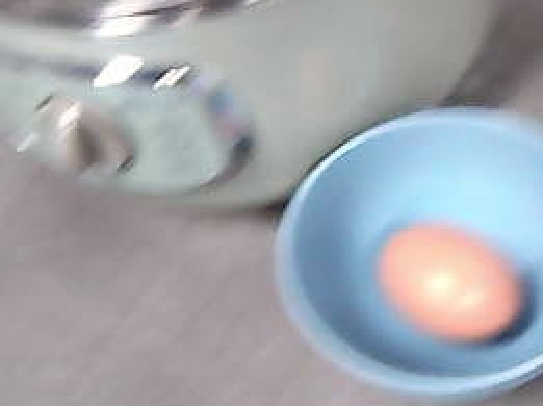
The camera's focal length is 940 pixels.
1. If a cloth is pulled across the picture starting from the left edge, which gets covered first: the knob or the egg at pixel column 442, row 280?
The knob
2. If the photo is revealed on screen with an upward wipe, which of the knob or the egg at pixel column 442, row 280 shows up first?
The egg
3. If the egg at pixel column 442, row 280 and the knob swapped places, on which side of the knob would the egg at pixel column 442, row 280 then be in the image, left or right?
Left
